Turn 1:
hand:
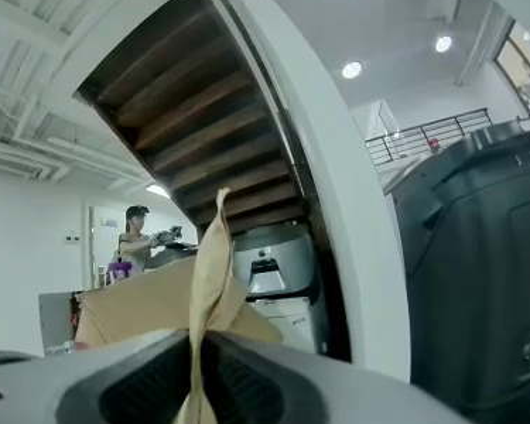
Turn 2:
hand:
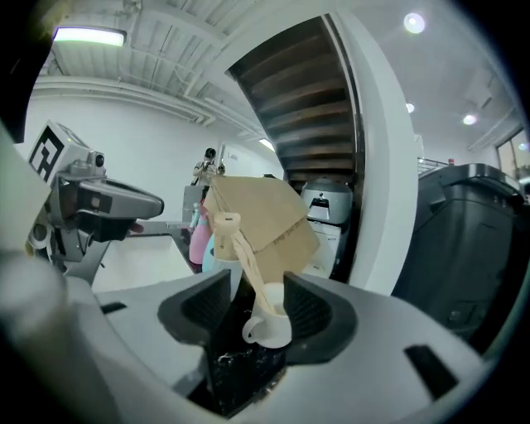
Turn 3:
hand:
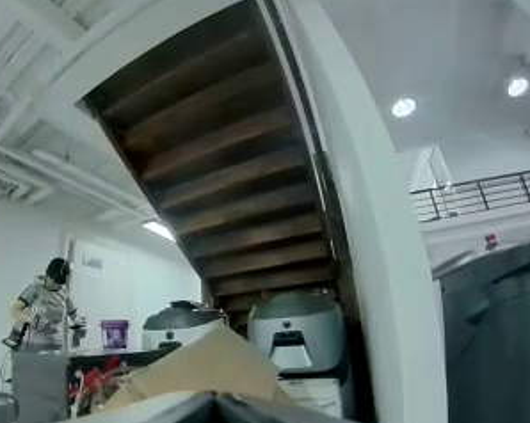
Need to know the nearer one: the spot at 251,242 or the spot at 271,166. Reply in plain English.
Looks like the spot at 271,166.
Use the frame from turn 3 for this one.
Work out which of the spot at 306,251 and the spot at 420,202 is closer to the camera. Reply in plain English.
The spot at 306,251 is closer.
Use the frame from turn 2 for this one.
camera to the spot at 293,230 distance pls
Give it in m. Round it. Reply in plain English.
Estimated at 0.5 m.
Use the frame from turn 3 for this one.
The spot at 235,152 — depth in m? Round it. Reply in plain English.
1.8 m from the camera.
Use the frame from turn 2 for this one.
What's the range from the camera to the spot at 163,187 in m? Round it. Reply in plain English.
About 2.0 m.
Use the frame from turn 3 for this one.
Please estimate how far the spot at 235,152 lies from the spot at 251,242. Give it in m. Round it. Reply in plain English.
Just about 0.8 m.
